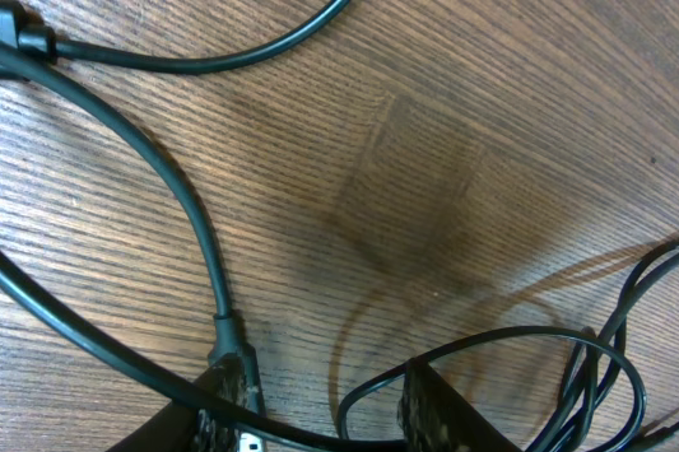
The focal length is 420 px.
> In a straight line, how far is the plug at pixel <13, 29> from the fingertips?
A: 4.8 cm
B: 9.8 cm
B
